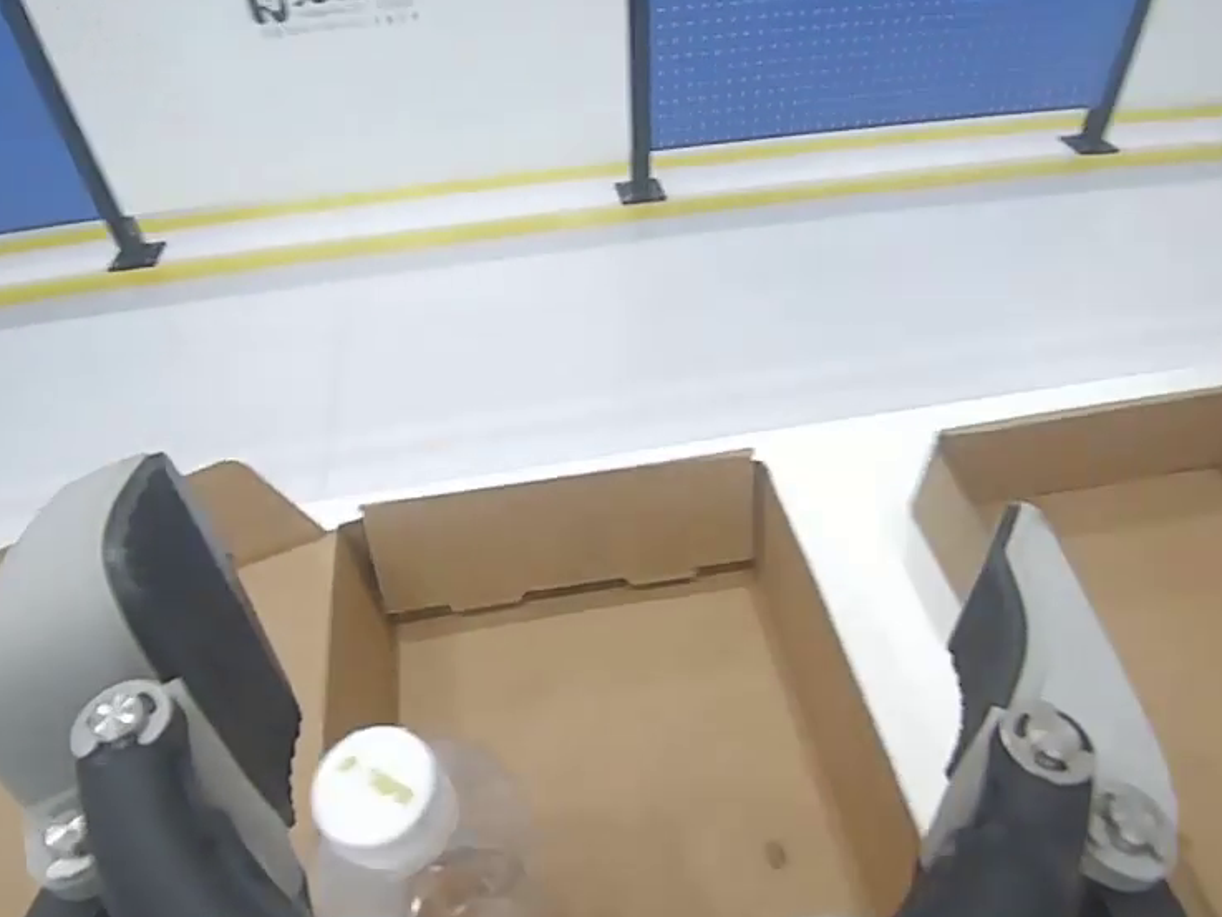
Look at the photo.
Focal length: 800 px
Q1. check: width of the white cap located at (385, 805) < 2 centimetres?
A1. No.

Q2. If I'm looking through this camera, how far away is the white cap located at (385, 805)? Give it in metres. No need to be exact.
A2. 0.18 metres.

